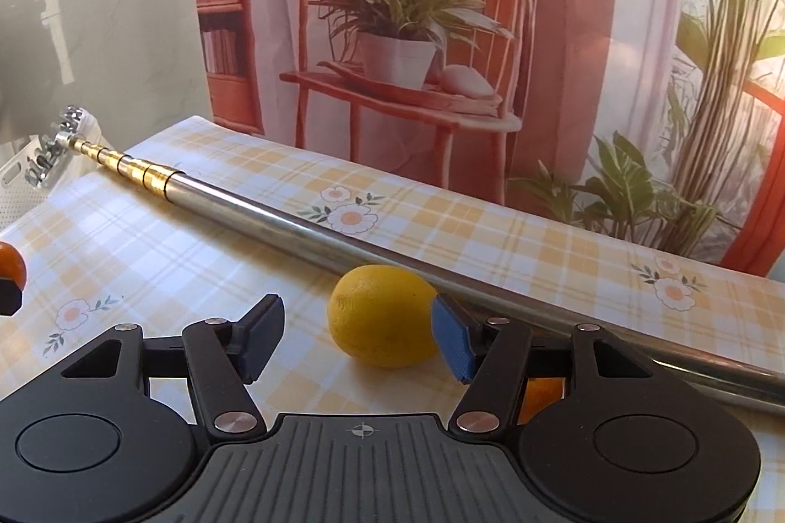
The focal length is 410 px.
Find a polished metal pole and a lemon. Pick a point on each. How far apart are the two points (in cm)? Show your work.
Polished metal pole: pixel (185, 189), depth ≈ 33.4 cm
Lemon: pixel (378, 306), depth ≈ 19.6 cm
Offset in the image plane ≈ 17.0 cm
Depth offset = 33.4 − 19.6 = 13.8 cm
Total distance = √(offset in the image plane² + depth offset²) = √(17.0² + 13.8²) = 21.9 cm
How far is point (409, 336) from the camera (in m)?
0.19
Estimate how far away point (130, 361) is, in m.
0.07
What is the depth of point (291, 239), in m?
0.28
